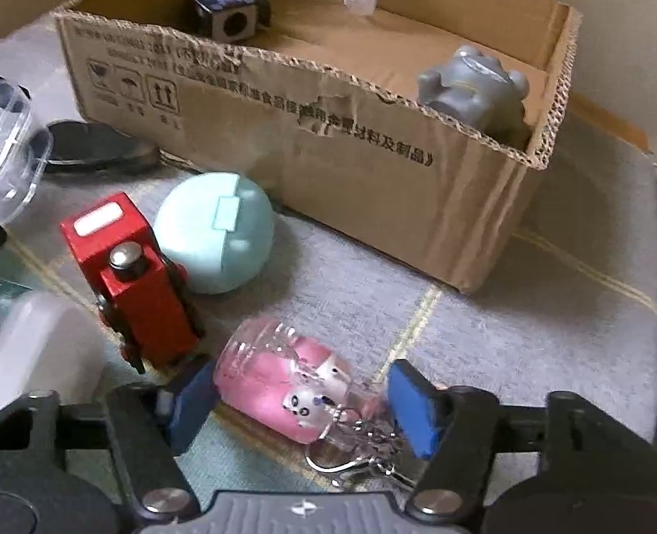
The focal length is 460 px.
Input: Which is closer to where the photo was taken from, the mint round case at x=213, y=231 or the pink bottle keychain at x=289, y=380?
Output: The pink bottle keychain.
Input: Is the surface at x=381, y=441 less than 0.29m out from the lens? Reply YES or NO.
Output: YES.
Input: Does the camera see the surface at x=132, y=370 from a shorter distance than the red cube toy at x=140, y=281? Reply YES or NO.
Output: NO.
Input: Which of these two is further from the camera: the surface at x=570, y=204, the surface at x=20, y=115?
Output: The surface at x=570, y=204.
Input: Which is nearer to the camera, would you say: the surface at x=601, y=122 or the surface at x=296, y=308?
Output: The surface at x=296, y=308.
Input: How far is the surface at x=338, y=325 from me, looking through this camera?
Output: Approx. 0.188m.
